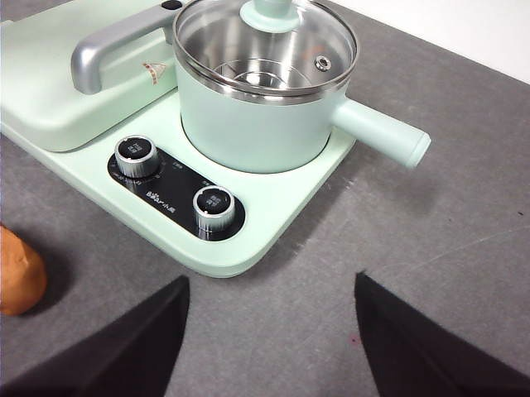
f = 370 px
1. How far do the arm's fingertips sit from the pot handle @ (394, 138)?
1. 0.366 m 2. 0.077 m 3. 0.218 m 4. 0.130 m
3.
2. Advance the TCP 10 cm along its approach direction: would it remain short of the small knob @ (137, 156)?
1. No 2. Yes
2.
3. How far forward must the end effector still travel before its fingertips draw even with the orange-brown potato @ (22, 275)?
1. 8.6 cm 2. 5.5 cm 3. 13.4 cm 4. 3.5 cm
3.
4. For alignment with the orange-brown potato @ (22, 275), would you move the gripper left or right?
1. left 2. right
1.
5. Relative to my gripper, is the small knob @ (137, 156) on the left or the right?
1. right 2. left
2.
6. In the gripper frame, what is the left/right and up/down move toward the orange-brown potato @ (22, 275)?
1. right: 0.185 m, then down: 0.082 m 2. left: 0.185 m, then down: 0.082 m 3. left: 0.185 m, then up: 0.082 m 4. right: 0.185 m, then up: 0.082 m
2.
